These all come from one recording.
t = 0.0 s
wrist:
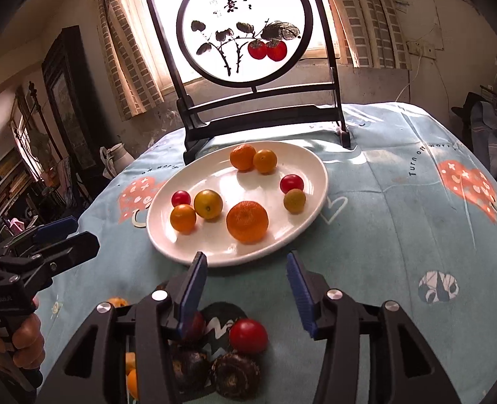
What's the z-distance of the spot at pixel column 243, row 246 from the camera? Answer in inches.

Looks like 8.6 inches.

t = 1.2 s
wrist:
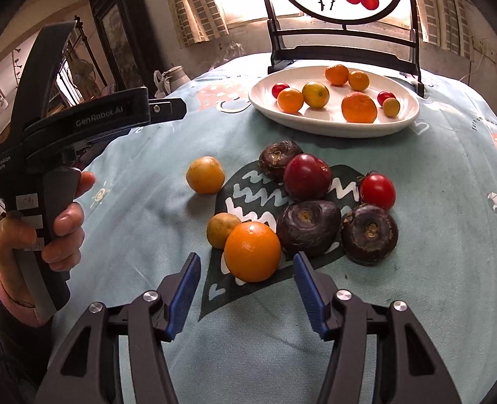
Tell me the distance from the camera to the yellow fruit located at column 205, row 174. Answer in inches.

It's 7.0 inches away.

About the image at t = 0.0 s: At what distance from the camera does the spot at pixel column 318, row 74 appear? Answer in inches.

Roughly 31.8 inches from the viewpoint.

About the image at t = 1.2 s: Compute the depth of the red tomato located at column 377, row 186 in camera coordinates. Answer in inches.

Close to 5.1 inches.

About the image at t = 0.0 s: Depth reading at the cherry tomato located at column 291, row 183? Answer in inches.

About 9.8 inches.

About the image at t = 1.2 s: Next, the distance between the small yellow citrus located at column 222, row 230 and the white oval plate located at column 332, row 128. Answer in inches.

I get 5.5 inches.

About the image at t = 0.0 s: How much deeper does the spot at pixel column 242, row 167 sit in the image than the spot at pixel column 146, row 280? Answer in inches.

The spot at pixel column 242, row 167 is 4.5 inches farther back.

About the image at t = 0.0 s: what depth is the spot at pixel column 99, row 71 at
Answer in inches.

It's 37.2 inches away.

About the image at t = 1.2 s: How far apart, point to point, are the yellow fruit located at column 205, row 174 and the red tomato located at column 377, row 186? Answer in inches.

Estimated: 5.7 inches.

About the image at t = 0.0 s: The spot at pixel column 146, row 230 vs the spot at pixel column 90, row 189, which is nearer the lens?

The spot at pixel column 146, row 230 is nearer the lens.

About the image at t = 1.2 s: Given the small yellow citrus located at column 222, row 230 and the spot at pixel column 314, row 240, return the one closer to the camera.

The spot at pixel column 314, row 240 is nearer the lens.

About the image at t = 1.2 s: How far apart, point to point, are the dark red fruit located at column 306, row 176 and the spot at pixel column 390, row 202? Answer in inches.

Just about 2.8 inches.

